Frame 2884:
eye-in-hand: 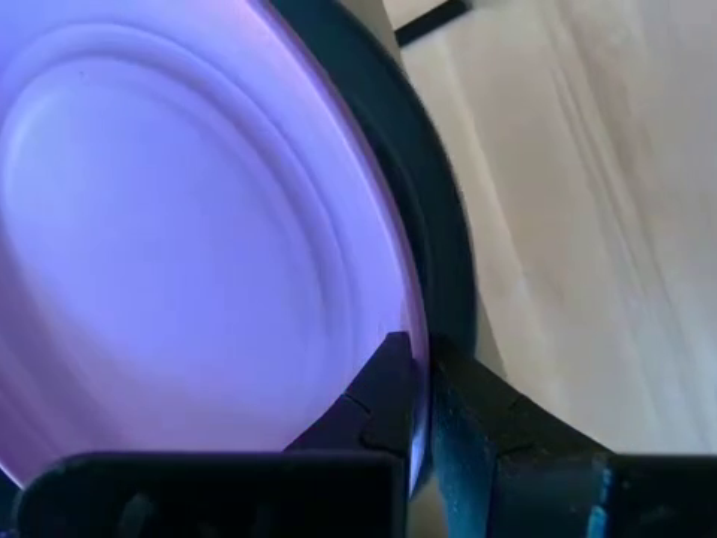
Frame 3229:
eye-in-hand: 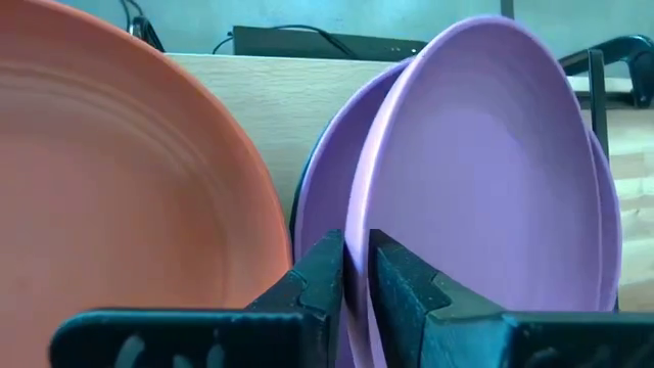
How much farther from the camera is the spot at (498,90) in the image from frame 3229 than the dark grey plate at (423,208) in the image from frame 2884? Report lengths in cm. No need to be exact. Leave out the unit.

5

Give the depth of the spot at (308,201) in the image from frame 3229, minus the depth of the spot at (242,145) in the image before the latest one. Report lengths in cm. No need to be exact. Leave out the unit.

2

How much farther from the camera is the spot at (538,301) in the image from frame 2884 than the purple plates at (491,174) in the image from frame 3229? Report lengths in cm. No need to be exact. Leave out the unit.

11

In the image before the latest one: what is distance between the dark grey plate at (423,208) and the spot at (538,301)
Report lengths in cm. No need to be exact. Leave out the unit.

20

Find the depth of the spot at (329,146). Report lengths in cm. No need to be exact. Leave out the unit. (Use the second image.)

15

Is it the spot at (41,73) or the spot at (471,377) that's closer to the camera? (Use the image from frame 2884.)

spot at (471,377)

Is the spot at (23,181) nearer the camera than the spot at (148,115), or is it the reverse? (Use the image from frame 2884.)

spot at (148,115)

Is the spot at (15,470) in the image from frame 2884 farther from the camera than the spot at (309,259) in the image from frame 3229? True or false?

True

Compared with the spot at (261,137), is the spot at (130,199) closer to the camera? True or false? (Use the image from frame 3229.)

True

